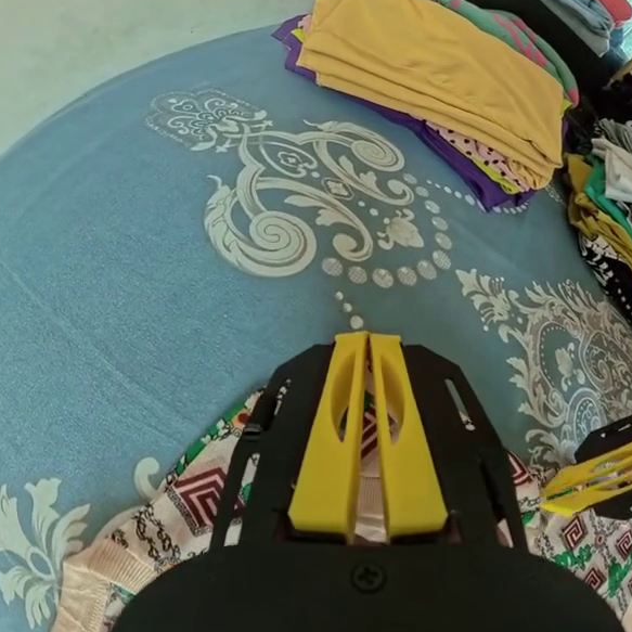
- Tell me the distance between the camera and point 120,517. (in millimetres)
- 185 mm
- how far away is point 186,313 from point 192,156
(in millimetres)
- 202 mm
- Is distance camera to point 144,320 smaller than 400 mm? Reply YES or NO.
- YES
- Depth reading at point 538,338 in millimetres?
- 335 mm
